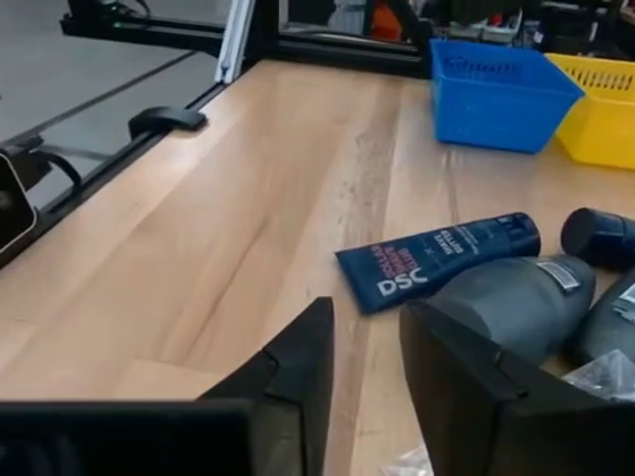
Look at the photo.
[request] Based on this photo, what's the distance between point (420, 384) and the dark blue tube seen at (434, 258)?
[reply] 5.3 inches.
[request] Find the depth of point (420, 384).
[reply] 3.5 inches.
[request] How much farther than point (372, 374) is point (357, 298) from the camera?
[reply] 1.3 inches.
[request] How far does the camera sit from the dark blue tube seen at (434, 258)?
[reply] 8.6 inches.
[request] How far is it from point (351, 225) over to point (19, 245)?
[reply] 7.0 inches.
